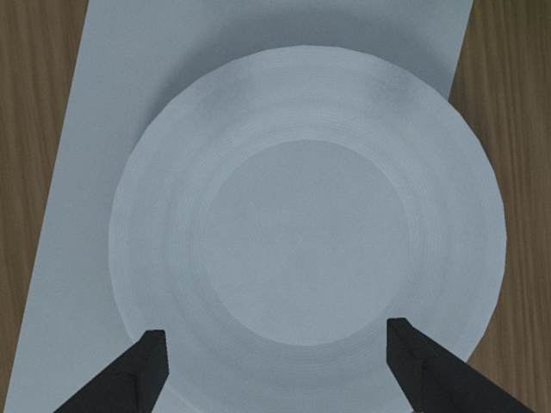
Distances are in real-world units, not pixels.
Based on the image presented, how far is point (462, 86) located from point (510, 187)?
7.4 centimetres

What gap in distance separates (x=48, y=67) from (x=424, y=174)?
0.24 m

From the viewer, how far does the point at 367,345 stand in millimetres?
209

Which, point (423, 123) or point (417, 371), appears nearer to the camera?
point (417, 371)

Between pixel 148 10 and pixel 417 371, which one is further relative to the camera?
pixel 148 10

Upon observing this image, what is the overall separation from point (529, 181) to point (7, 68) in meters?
0.34

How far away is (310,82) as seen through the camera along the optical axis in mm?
189

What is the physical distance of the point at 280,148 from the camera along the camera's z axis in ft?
0.67

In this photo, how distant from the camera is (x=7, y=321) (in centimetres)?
20.5

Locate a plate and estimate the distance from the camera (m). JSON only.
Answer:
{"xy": [305, 231], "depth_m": 0.206}

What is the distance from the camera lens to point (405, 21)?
0.679ft

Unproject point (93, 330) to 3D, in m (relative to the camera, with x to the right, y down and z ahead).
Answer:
(-0.115, 0.079, 0.207)

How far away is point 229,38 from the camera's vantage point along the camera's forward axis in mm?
202

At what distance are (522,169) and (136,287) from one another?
0.838 feet

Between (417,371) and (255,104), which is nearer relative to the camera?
(417,371)

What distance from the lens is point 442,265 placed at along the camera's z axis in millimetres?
205

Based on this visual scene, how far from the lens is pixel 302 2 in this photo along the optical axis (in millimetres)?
203

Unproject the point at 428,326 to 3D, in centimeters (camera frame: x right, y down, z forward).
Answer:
(9.5, 7.5, 20.4)
